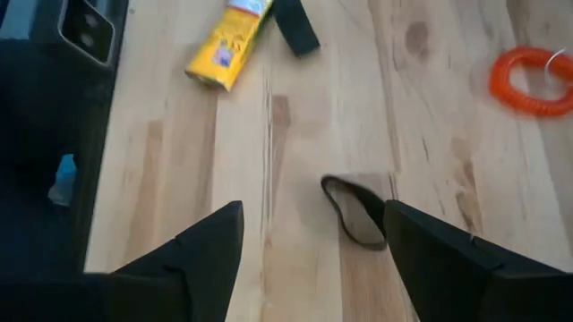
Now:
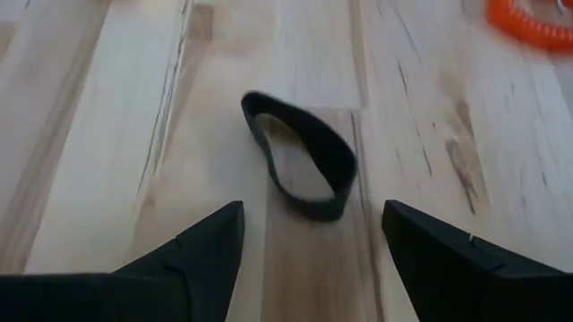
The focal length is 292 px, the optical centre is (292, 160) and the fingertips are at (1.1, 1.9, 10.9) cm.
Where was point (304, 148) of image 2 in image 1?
[360, 204]
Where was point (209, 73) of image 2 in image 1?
[291, 152]
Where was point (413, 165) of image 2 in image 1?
[432, 211]
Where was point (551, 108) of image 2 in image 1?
[534, 165]
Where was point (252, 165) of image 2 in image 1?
[328, 218]
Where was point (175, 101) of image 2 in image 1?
[272, 174]
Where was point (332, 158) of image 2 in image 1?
[379, 213]
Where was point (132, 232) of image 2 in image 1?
[262, 261]
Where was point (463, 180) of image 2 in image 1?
[467, 220]
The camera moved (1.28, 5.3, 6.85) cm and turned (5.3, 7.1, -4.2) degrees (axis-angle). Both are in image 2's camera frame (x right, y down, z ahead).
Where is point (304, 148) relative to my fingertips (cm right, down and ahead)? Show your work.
In image 1: (360, 204)
Lens distortion: small
With the camera's turn undone = (360, 204) rotated by (-5.3, -7.1, 4.2) degrees = (319, 234)
Disparity in y = 234 - 148 = 86 px
Pixels from centre = 234 - 160 = 74 px
Depth = (focal length × move down - pixels from centre × move ahead) / disparity = (292 × 5.3 - 74 × 6.85) / 86 = (1547.6 - 506.9) / 86 = 1040.7 / 86 = 12.1 cm
Right of the camera = (x - centre x) × depth / focal length = (304 - 292) × 12.1 / 292 = 0.5 cm
Down from the camera = (y - centre y) × depth / focal length = (148 - 160) × 12.1 / 292 = -0.5 cm
From the fingertips = (right, down, depth) - fingertips = (0.5, -0.5, 12.1) - (1.1, 1.9, 10.9) = (-0.6, -2.4, 1.2) cm
Between the fingers? no
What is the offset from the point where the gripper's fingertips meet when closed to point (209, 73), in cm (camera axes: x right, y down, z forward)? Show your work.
In image 1: (291, 152)
Lens distortion: small
With the camera's turn undone = (291, 152) rotated by (-5.3, -7.1, 4.2) degrees = (254, 178)
Disparity in y = 178 - 73 = 105 px
Pixels from centre = 178 - 160 = 18 px
Depth = (focal length × move down - pixels from centre × move ahead) / disparity = (292 × 5.3 - 18 × 6.85) / 105 = (1547.6 - 123.3) / 105 = 1424.3 / 105 = 13.6 cm
Right of the camera = (x - centre x) × depth / focal length = (209 - 292) × 13.6 / 292 = -3.9 cm
Down from the camera = (y - centre y) × depth / focal length = (73 - 160) × 13.6 / 292 = -4.1 cm
From the fingertips = (right, down, depth) - fingertips = (-3.9, -4.1, 13.6) - (1.1, 1.9, 10.9) = (-5.0, -6.0, 2.7) cm
Between the fingers? no
